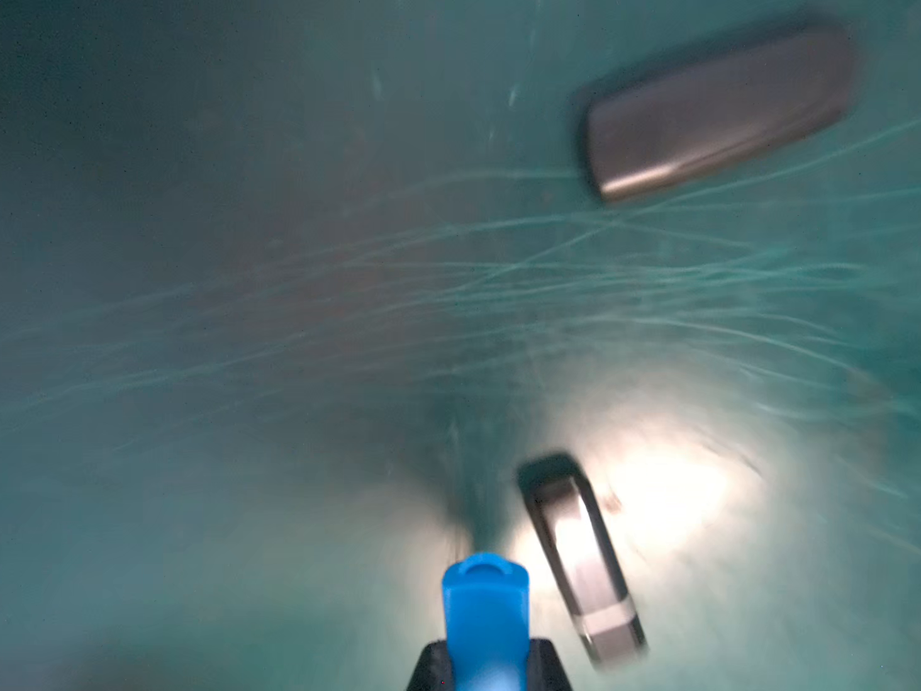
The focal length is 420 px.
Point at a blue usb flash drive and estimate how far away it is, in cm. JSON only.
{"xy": [485, 608], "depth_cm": 8.4}
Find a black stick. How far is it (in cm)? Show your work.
Position in the image: (581, 562)
Edge pixels: (542, 456), (621, 658)
Size in pixels = √((621 - 542)² + (658 - 456)²) = 217 px
True size ≈ 6.3 cm
Distance from the camera = focal length · true size / size in pixels = 420 · 6.3 / 217 = 12.2 cm
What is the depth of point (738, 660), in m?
0.134
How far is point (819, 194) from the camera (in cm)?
9.4
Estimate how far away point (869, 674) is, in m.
0.135
